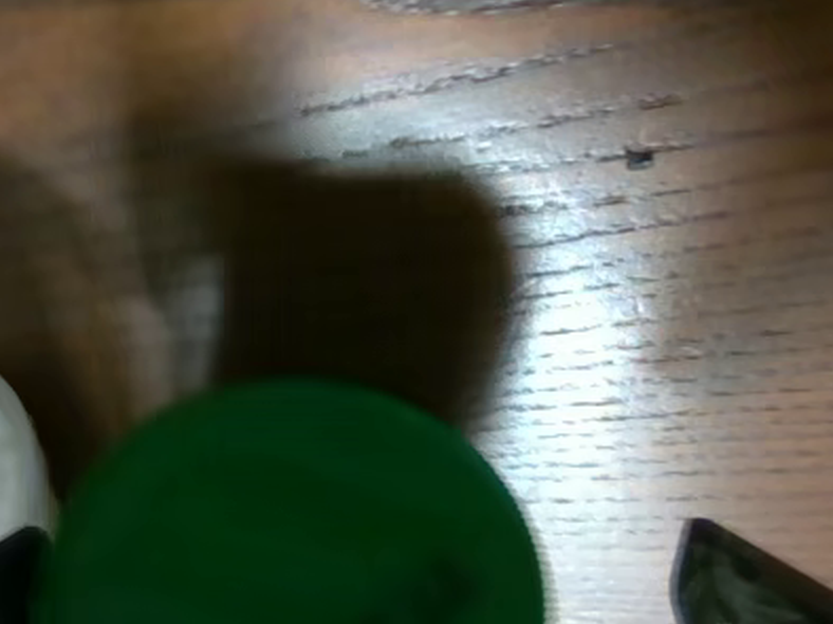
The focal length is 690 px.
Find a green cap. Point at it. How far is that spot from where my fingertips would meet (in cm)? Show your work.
Where the fingertips would meet: pixel (351, 585), depth ≈ 9.5 cm
Green cap: pixel (297, 576), depth ≈ 7.7 cm
Ahead = object depth - fingertip depth = 7.7 - 9.5 = -1.8 cm
Right of the fingertips ≈ -0.6 cm
Down from the fingertips ≈ -0.8 cm
Straight-line distance = √(ahead² + right² + down²) = √((-1.8)² + (-0.6)² + (-0.8)²) = 2.1 cm
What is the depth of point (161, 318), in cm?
11.4
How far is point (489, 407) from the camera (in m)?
0.12
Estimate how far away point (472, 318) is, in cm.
10.4
